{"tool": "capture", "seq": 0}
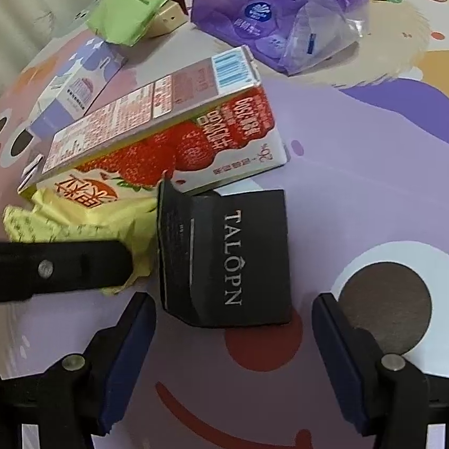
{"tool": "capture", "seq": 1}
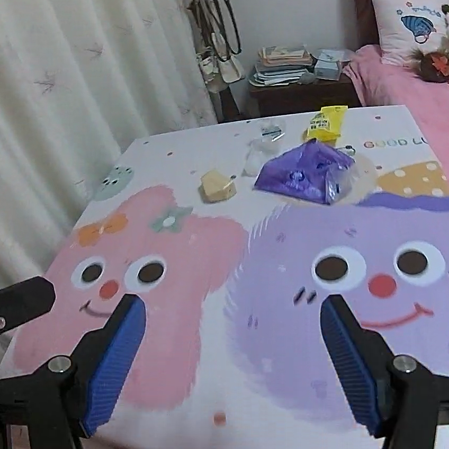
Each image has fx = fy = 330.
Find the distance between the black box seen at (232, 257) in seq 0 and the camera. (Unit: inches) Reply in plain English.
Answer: 5.4 inches or so.
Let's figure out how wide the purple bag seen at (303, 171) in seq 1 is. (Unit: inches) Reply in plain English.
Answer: About 5.2 inches.
